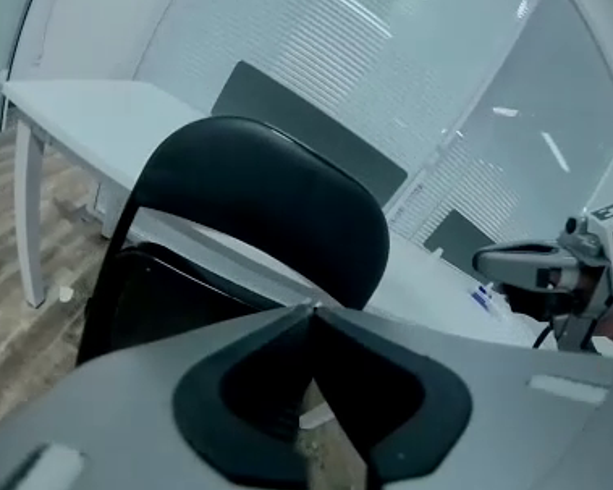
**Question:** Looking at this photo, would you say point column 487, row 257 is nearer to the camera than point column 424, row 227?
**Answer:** Yes.

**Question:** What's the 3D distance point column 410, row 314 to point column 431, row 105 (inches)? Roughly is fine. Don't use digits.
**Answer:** Thirty-one inches.

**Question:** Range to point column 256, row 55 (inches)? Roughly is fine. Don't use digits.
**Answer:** Twenty-seven inches.

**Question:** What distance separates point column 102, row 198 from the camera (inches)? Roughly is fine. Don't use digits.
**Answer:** Thirty-nine inches.

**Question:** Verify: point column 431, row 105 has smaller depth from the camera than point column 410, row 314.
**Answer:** No.

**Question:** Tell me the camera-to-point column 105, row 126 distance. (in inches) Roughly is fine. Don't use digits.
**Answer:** Fifteen inches.

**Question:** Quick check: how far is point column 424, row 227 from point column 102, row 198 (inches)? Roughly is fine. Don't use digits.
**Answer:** Sixty-two inches.

